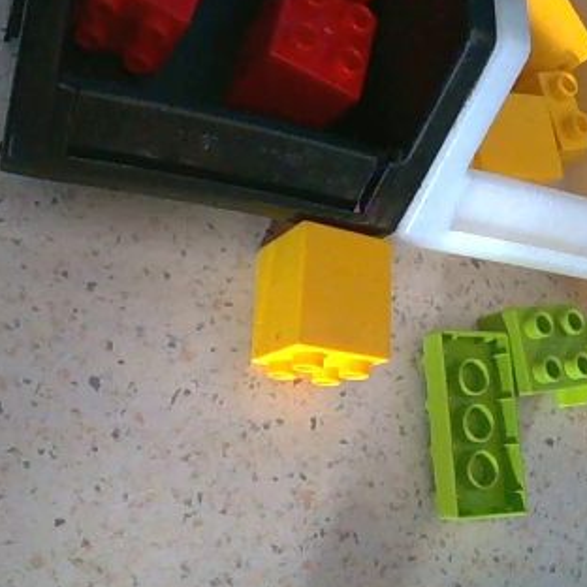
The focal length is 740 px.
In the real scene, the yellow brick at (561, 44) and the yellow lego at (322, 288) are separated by 15 cm, point to point.
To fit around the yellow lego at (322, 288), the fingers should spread 4 cm.
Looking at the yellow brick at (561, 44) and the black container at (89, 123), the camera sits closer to the black container.
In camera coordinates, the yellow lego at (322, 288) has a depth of 21 cm.
